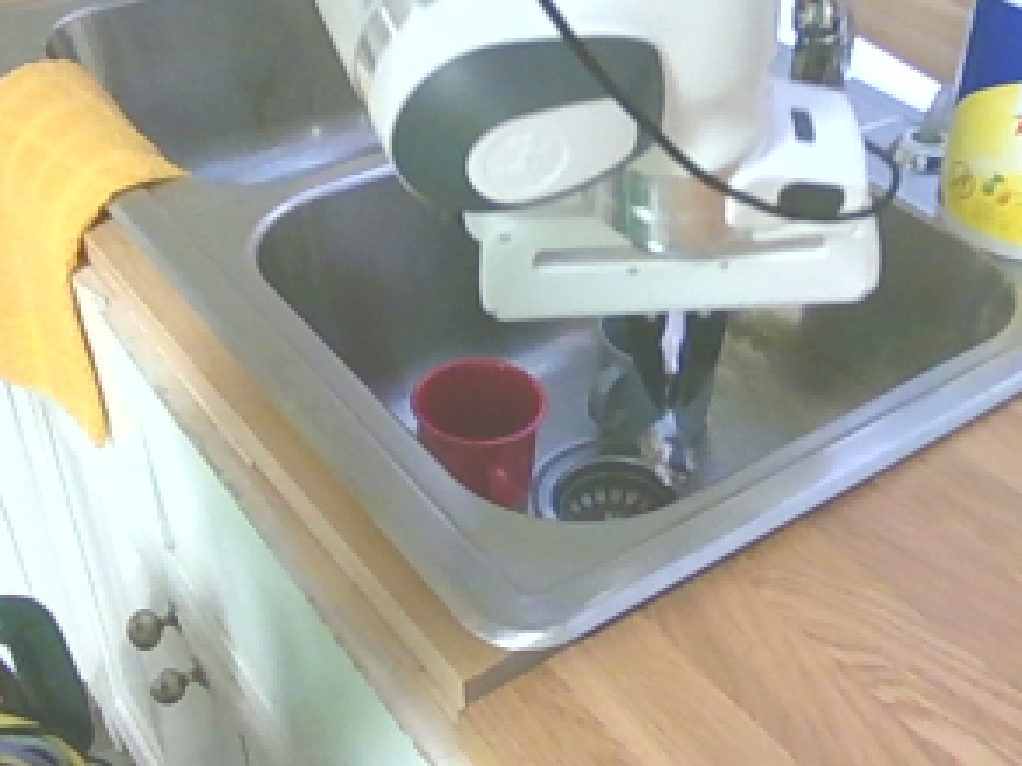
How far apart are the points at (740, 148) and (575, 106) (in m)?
0.10
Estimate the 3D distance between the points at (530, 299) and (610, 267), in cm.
4.6
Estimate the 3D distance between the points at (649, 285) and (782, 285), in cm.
6.5
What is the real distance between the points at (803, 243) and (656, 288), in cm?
7.5
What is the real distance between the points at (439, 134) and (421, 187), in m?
0.03
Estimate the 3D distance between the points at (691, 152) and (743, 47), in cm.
5.4
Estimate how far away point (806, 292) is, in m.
0.68
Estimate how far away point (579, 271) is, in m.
0.67
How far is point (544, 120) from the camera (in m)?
0.51
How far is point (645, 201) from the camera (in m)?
0.60
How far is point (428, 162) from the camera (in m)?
0.52
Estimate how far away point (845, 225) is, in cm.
62.8
